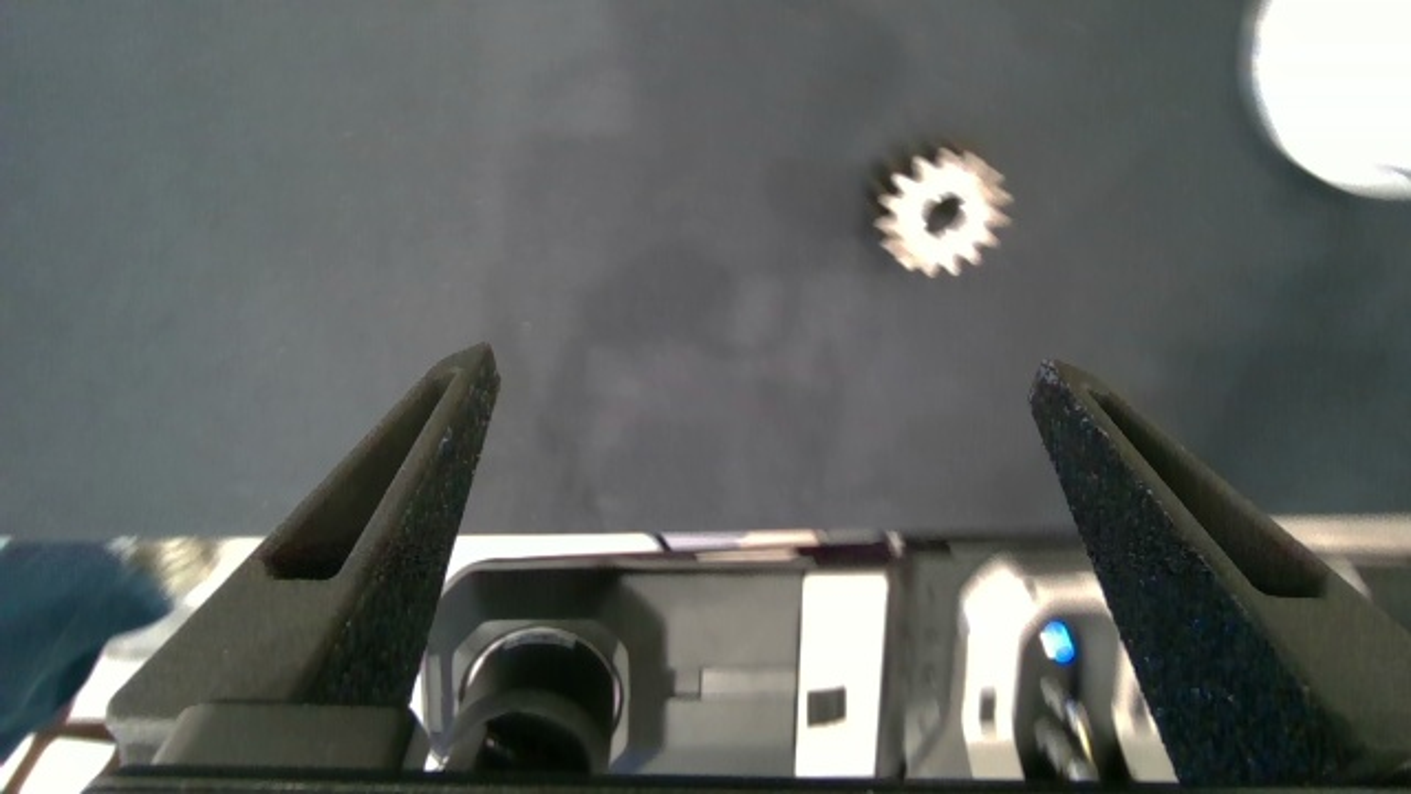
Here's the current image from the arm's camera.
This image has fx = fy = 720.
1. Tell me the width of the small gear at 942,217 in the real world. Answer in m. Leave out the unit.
0.041
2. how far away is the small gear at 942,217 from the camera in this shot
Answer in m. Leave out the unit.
0.247
